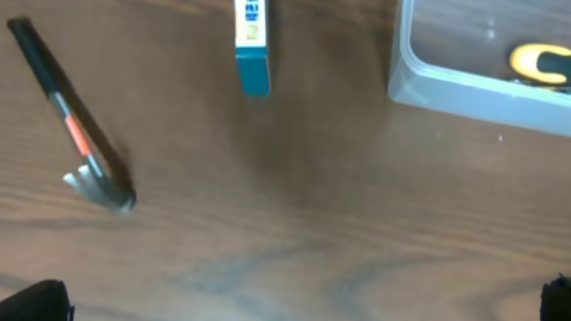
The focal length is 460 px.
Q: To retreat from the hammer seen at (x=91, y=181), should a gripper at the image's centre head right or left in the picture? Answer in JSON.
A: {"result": "right"}
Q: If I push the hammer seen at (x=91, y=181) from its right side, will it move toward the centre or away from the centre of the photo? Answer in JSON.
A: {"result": "away from the centre"}
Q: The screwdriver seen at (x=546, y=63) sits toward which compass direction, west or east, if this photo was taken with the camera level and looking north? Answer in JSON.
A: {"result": "east"}
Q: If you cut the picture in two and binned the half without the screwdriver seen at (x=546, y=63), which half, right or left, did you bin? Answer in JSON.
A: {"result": "left"}
